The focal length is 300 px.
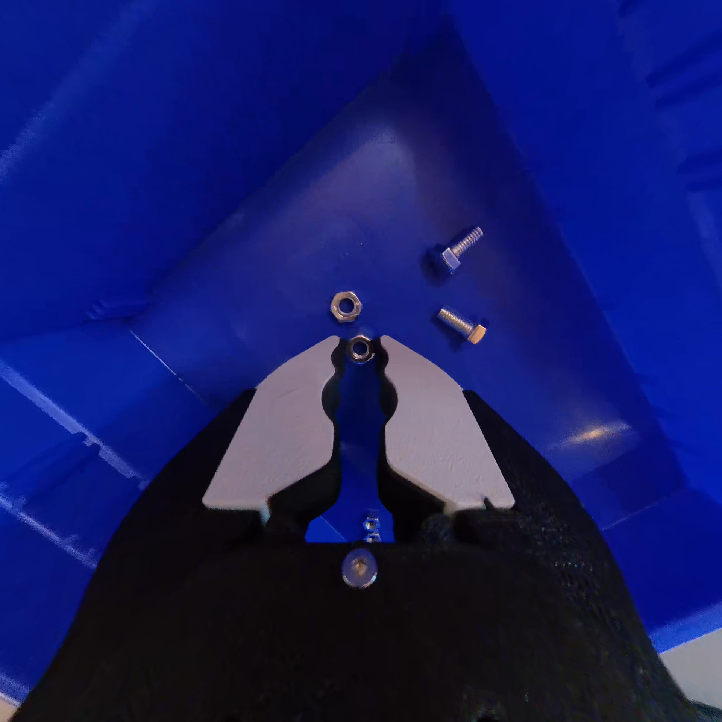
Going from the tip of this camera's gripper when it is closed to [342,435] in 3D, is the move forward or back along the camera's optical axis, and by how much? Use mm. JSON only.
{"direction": "forward", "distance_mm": 19}

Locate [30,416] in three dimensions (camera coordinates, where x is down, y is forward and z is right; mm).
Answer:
(18, 97, -106)

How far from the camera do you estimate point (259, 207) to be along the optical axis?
0.13 meters

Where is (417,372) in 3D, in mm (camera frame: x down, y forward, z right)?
(4, 104, 19)

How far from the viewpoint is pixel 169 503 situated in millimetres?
63

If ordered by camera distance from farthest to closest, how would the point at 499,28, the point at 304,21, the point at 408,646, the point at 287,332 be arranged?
the point at 287,332
the point at 499,28
the point at 304,21
the point at 408,646

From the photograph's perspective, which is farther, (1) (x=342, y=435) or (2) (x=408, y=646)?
(1) (x=342, y=435)

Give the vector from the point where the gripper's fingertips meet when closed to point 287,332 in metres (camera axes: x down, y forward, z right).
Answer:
(-0.005, 0.001, -0.035)

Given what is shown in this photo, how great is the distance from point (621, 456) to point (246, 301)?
0.21 meters

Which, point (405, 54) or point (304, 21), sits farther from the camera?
point (405, 54)

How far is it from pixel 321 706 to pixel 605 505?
0.682ft

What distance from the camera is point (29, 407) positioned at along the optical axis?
0.322 ft

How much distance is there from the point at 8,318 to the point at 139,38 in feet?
0.30

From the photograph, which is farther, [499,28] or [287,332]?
[287,332]

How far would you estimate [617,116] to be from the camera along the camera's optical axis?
0.09 metres

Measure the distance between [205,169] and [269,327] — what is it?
66 mm

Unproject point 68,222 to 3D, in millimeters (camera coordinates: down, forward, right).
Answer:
(-36, 80, -77)

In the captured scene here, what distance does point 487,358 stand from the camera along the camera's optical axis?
150mm

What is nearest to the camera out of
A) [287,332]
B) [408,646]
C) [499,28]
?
[408,646]

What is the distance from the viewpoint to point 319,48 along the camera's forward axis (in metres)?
0.09

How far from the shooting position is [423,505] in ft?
0.22

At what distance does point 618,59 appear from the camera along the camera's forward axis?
0.08 metres

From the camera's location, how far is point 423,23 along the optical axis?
0.11 m

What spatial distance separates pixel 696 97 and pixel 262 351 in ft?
0.52

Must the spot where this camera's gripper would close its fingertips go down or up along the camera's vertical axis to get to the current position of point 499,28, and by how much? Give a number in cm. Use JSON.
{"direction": "up", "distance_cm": 9.7}

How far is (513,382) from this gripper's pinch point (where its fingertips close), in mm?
81

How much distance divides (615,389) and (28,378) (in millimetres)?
247
